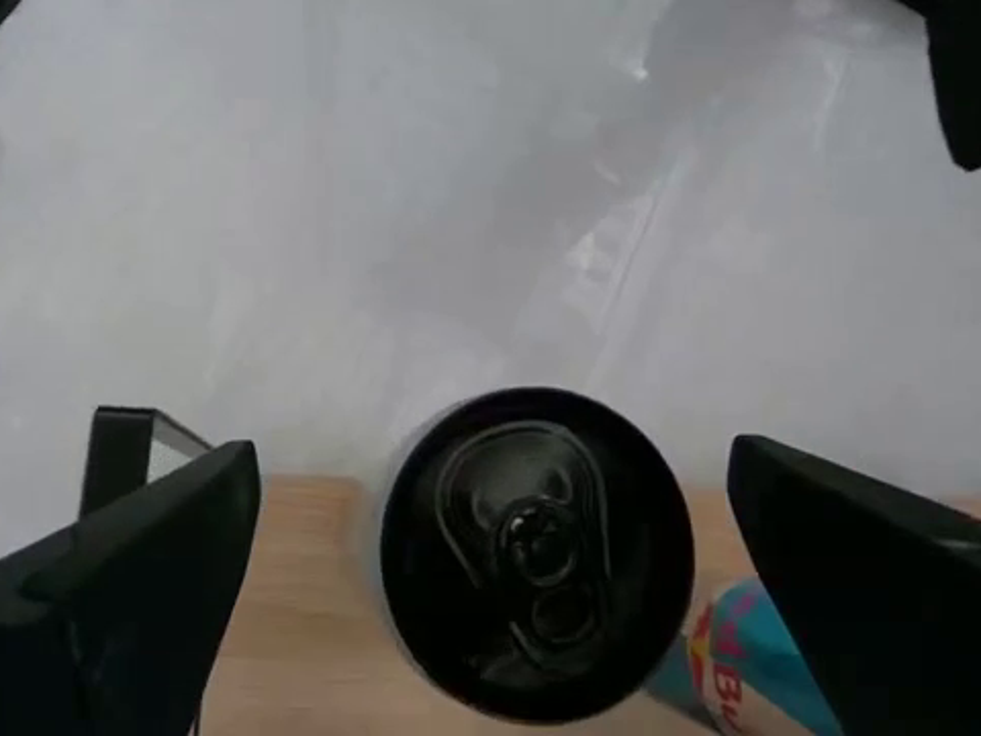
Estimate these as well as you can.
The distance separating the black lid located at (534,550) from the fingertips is 0.017 metres.
